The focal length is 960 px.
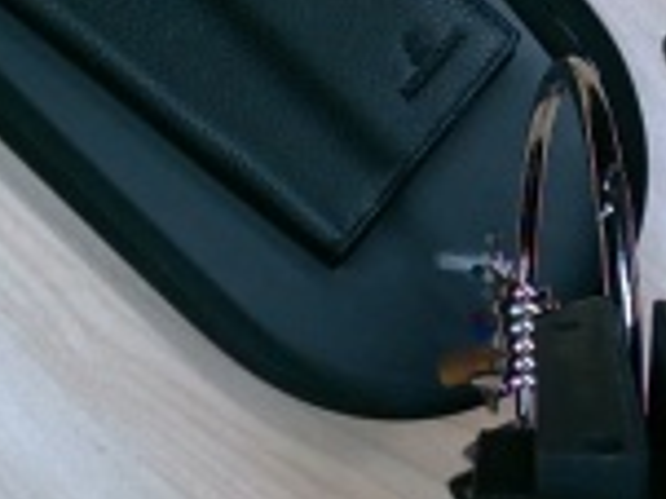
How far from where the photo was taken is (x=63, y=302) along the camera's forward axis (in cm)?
32.5

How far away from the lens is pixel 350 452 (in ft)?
1.04

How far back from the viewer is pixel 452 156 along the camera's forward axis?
0.32m

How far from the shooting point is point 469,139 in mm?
320

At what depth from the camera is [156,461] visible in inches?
12.63

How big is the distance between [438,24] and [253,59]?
0.197ft

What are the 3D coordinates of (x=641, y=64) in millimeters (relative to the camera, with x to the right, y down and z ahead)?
(105, -64, 321)

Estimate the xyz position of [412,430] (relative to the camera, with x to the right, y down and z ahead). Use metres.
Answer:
(0.027, 0.060, 0.318)

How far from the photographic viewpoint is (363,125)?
1.054ft

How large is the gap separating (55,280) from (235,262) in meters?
0.06

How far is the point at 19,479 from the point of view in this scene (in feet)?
1.06

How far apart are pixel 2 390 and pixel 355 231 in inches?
4.71

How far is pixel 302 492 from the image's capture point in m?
0.32

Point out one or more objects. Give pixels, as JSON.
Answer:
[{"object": "metal ring", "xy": [579, 187]}]
